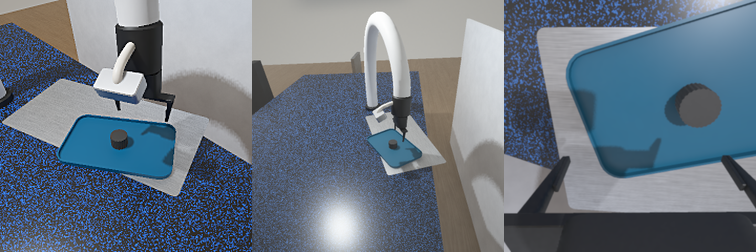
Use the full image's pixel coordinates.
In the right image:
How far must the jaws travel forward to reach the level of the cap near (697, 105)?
6.2 cm
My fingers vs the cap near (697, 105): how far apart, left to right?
right by 5.2 cm
